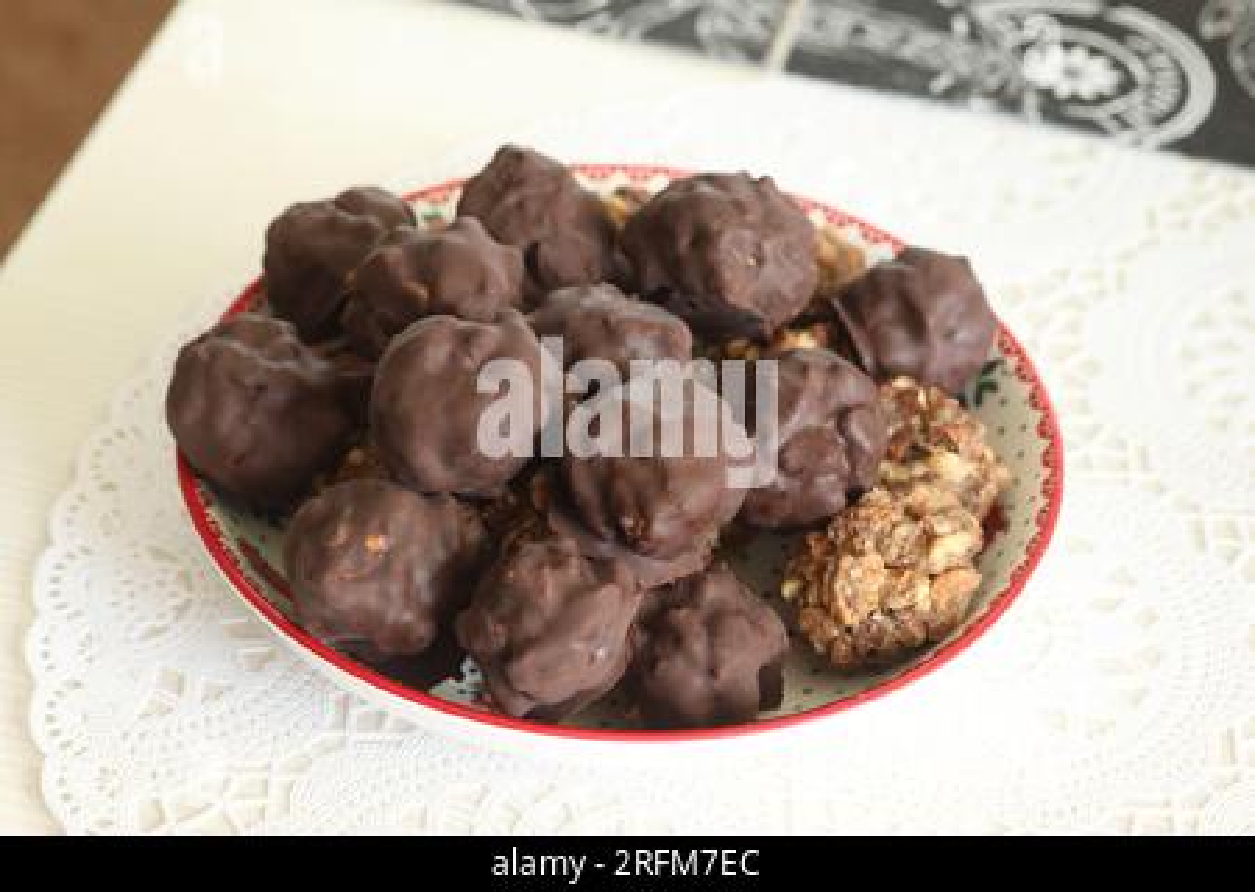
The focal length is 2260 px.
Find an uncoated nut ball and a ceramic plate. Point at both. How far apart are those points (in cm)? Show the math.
Uncoated nut ball: pixel (885, 575), depth: about 48.8 cm
Ceramic plate: pixel (757, 567), depth: about 52.0 cm
Offset in the image plane: about 2.6 cm
Depth offset = 52.0 - 48.8 = 3.2 cm
Straight-line distance = sqrt(offset in the image plane^2 + depth offset^2) = sqrt(2.6^2 + 3.2^2) = 4.1 cm
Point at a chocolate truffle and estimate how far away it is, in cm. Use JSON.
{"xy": [653, 486], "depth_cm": 45.0}
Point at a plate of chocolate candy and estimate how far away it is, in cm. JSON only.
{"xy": [612, 531], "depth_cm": 45.8}
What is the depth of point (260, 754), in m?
0.488
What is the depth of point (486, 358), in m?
0.458
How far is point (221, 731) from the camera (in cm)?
49.2
